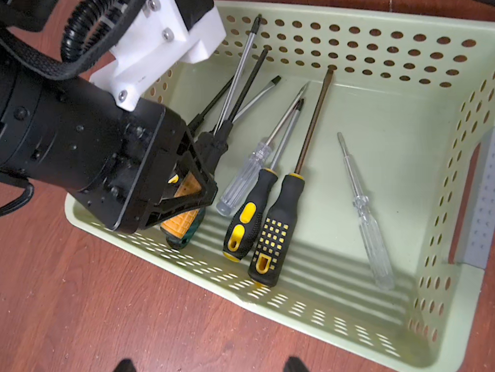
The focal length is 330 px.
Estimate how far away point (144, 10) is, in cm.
18.1
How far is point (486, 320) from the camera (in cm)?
24.3
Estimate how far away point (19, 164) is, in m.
0.151
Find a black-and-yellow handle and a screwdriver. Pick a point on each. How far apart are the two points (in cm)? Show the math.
Black-and-yellow handle: pixel (242, 234), depth ≈ 29.2 cm
Screwdriver: pixel (373, 240), depth ≈ 27.0 cm
Difference in the image plane ≈ 10.5 cm
Depth difference = 29.2 − 27.0 = 2.2 cm
Total distance = √(difference in the image plane² + depth difference²) = √(10.5² + 2.2²) = 10.7 cm
